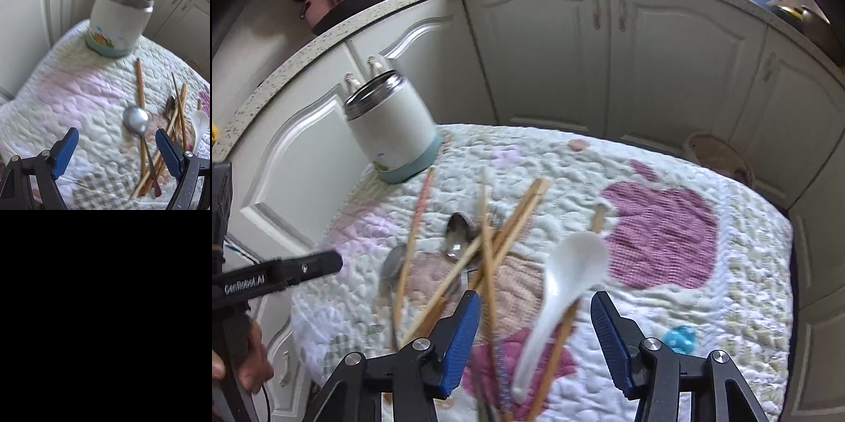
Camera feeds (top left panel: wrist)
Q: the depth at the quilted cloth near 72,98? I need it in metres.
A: roughly 0.176 m
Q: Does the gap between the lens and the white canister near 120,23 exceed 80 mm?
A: yes
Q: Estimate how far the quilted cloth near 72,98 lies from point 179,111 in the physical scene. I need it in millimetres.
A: roughly 202 mm
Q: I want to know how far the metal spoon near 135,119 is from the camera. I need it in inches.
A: roughly 7.2 in
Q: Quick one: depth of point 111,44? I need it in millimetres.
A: roughly 181 mm
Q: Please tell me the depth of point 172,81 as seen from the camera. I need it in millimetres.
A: roughly 228 mm
